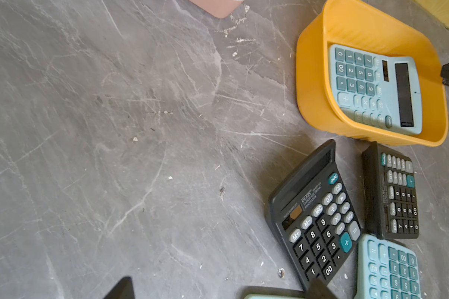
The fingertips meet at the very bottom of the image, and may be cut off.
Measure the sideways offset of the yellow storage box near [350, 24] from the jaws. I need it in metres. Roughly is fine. 0.19 metres right
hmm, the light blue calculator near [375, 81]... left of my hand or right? Right
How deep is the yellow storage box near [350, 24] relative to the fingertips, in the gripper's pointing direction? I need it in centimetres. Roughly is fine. 34 centimetres
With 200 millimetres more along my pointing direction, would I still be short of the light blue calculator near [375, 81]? Yes
